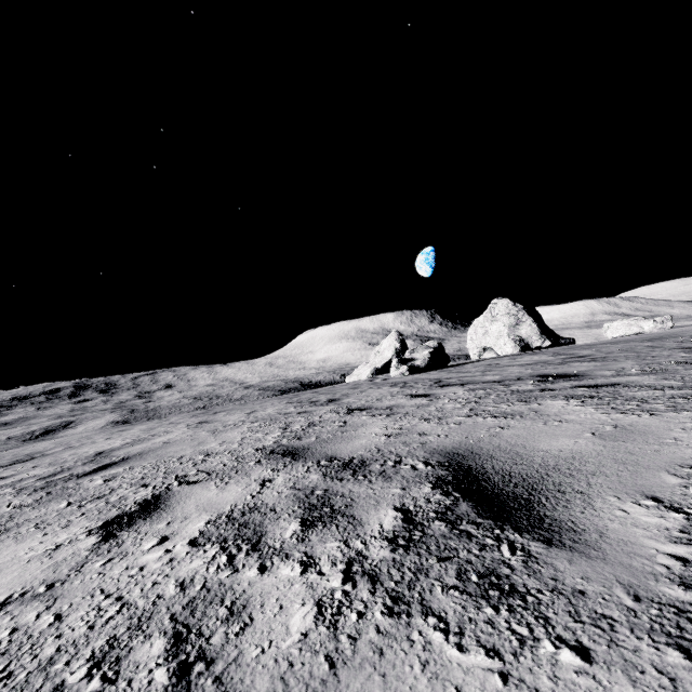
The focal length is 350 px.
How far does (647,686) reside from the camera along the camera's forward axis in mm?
604

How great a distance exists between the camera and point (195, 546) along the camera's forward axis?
1470 mm

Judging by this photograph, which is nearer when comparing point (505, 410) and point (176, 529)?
point (176, 529)

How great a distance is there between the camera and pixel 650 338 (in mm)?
10602

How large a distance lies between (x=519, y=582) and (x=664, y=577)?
13.0 inches

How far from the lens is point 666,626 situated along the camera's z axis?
710mm

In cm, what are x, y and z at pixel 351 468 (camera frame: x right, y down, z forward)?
(4, 76, 214)

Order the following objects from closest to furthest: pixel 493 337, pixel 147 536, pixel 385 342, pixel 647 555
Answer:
1. pixel 647 555
2. pixel 147 536
3. pixel 493 337
4. pixel 385 342

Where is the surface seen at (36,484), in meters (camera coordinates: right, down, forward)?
(-3.17, 1.42, 3.54)

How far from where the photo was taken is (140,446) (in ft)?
17.3

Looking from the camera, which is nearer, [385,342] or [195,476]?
[195,476]

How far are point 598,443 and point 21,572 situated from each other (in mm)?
2814

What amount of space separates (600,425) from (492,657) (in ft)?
6.26

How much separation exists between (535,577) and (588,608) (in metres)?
0.14

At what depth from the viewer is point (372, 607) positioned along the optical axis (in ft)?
3.00

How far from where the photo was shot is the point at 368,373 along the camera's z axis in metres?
33.1

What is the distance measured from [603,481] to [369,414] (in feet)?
9.98

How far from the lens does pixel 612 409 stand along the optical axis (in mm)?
2480

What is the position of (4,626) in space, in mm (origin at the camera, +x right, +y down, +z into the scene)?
(-1126, 926, 1142)

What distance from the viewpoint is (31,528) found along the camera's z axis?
215cm

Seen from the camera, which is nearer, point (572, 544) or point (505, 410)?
point (572, 544)

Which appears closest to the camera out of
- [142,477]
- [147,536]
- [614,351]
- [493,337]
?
[147,536]
